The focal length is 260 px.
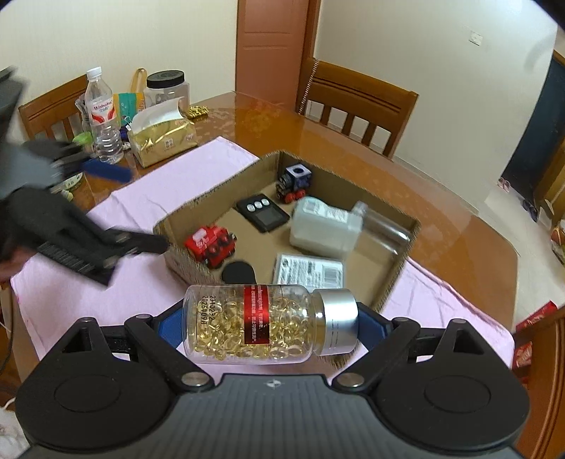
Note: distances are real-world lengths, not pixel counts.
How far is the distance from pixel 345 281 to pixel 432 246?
0.201 meters

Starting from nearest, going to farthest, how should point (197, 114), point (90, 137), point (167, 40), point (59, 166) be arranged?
point (59, 166)
point (90, 137)
point (197, 114)
point (167, 40)

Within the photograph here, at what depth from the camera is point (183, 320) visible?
11.1 centimetres

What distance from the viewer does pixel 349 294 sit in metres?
0.126

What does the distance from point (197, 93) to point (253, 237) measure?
1.347 meters

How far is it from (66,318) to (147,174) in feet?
1.021

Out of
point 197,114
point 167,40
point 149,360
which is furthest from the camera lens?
point 167,40

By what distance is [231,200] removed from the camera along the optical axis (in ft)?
1.242

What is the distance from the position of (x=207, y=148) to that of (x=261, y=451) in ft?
1.841

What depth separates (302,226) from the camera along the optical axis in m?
0.324

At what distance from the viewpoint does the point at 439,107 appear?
4.752 feet

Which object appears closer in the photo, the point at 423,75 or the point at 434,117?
the point at 423,75

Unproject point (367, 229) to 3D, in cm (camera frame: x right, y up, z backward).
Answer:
(13.3, 1.8, -35.6)

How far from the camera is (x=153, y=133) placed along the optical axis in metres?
0.456

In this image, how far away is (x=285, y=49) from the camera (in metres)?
1.663

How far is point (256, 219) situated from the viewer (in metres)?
0.368

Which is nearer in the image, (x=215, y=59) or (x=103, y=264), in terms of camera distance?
(x=103, y=264)

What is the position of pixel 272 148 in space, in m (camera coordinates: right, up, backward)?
(-0.002, 0.203, -0.541)

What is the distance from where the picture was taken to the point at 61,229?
11.4 centimetres

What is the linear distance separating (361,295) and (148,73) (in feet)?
4.460

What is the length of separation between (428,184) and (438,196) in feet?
0.142

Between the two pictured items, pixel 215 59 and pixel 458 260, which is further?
pixel 215 59

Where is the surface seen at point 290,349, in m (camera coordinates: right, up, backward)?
(0.008, -0.049, -0.113)
